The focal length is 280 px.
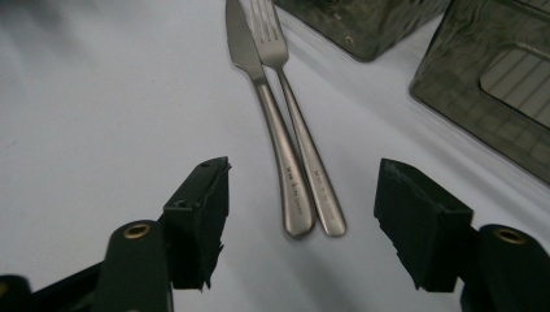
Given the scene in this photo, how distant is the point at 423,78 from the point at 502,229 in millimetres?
136

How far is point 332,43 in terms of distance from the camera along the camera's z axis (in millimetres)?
222

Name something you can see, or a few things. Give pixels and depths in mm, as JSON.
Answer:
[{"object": "knife", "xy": [266, 111], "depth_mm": 189}]

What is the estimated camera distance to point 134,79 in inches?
8.48

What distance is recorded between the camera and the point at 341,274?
0.137 meters

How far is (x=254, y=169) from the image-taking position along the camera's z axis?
0.169 metres

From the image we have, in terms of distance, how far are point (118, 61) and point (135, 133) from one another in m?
0.079

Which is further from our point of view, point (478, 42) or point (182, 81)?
point (182, 81)

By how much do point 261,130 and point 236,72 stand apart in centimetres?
5.8

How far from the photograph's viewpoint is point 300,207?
155mm

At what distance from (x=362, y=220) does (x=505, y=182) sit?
84 mm

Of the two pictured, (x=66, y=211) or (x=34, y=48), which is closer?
(x=66, y=211)

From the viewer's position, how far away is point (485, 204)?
0.150 meters

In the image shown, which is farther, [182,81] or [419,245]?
[182,81]

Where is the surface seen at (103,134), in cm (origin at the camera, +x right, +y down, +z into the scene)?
(-11.6, -1.5, 19.0)

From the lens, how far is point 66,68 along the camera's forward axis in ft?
0.746

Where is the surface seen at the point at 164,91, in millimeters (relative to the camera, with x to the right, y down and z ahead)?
(-81, -47, 207)

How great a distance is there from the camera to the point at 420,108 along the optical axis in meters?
0.185
